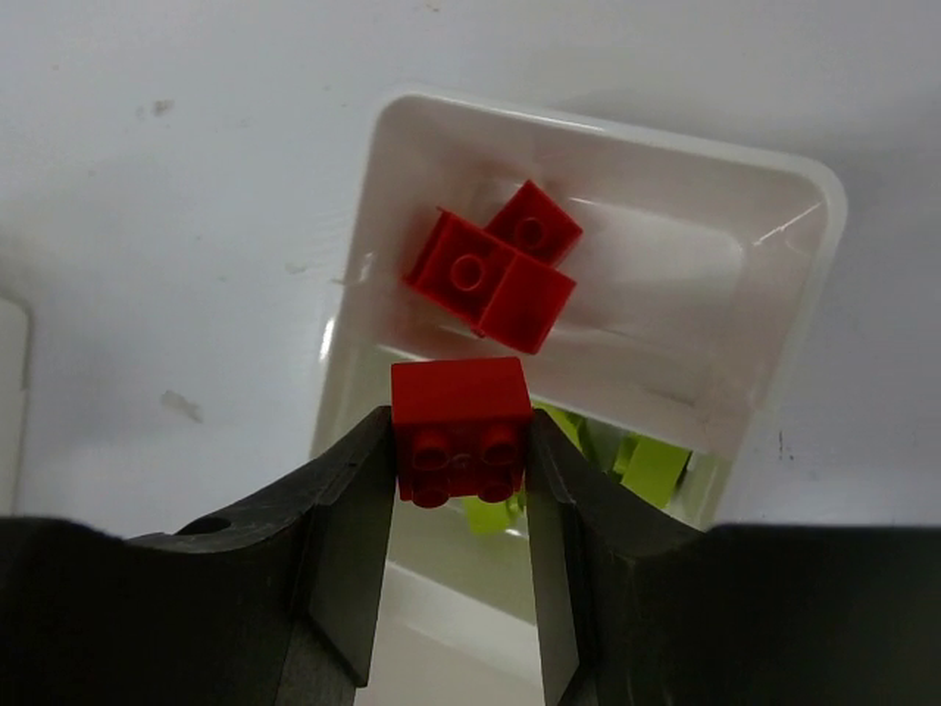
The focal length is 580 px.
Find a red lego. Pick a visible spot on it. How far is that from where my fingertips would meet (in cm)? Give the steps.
Where the fingertips would meet: pixel (460, 423), depth ≈ 14.9 cm
Red lego: pixel (462, 412), depth ≈ 12.9 cm
Forward = object depth − fingertip depth = 12.9 − 14.9 = -2.0 cm
Right of the fingertips ≈ 0.1 cm
Down from the fingertips ≈ -0.5 cm
Total distance = √(forward² + right² + down²) = √((-2.0)² + 0.1² + (-0.5)²) = 2.1 cm
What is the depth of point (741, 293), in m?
0.236
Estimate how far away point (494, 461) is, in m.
0.131
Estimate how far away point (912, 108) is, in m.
0.217
